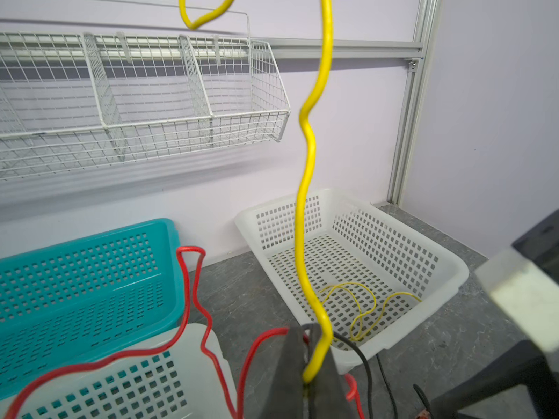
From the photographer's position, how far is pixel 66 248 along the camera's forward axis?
1.446ft

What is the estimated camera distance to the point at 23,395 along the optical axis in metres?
0.240

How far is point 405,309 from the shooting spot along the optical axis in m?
0.387

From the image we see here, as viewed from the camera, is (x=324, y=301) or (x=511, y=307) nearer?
(x=511, y=307)

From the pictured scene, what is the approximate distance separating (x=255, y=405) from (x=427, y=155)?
0.654 metres

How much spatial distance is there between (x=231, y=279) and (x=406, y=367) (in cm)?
33.1

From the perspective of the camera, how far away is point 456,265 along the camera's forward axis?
1.075 ft

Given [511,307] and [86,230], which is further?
[86,230]

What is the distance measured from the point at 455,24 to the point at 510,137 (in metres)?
0.266

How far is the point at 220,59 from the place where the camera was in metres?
0.392

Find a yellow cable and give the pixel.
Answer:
[300,203]

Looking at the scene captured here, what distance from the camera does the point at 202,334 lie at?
0.911 ft

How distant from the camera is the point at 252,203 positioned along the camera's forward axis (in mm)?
566

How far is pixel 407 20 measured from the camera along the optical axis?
52.6 cm

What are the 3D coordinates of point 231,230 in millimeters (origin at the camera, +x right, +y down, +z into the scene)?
(-109, 45, 570)

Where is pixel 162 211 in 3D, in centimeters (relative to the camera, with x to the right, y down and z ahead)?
(-23.0, 0.4, 49.4)

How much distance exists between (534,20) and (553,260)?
56.9 centimetres

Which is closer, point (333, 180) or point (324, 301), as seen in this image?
point (324, 301)

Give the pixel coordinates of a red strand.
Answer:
(194, 290)
